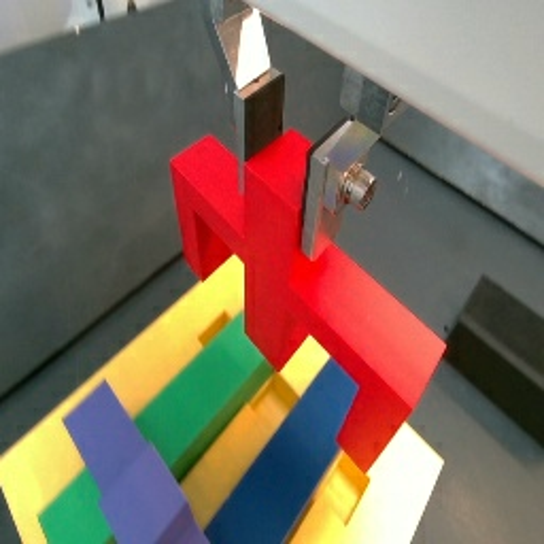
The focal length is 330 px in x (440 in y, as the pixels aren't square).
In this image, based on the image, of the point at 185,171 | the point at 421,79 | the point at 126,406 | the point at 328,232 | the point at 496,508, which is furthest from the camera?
the point at 496,508

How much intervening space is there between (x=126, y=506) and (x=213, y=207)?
0.381 feet

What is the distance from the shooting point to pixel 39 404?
30.5 cm

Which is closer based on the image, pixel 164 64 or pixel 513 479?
pixel 513 479

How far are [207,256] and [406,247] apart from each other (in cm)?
31.7

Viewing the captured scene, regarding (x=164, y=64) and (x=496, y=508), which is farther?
(x=164, y=64)

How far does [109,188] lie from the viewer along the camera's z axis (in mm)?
356

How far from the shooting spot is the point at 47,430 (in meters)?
0.241

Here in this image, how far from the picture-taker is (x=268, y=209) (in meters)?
0.140

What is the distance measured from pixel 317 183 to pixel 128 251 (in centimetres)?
30.5

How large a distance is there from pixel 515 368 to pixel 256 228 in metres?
0.288

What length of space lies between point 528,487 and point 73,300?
0.448m

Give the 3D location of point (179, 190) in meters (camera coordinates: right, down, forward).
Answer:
(-0.051, -0.037, 0.196)

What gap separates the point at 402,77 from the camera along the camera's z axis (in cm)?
6.9

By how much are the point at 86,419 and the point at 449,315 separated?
0.377m

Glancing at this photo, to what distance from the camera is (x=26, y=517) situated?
214 mm

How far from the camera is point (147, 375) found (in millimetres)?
269

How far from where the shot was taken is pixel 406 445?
252 mm

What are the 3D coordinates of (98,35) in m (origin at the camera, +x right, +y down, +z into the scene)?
(-0.178, -0.192, 0.352)

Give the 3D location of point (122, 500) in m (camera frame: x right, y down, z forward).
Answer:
(-0.068, 0.080, 0.155)

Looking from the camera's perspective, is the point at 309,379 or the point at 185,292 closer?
the point at 309,379

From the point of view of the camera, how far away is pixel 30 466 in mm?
229

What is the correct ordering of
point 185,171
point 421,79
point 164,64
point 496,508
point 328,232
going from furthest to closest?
point 164,64
point 496,508
point 185,171
point 328,232
point 421,79
